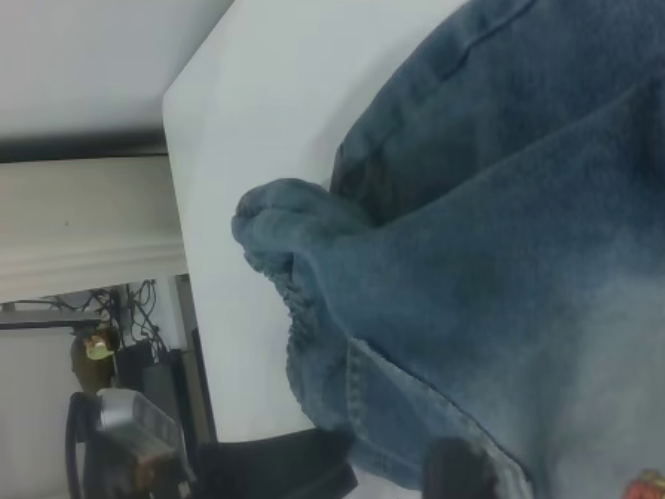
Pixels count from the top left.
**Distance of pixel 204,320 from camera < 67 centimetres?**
No.

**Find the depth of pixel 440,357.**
34.6 centimetres.

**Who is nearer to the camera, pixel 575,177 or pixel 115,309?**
Pixel 575,177.

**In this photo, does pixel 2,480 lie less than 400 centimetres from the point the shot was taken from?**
Yes.

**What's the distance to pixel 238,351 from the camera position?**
76.6 centimetres.

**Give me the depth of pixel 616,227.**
27.9 centimetres.

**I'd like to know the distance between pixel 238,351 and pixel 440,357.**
44.0 centimetres.

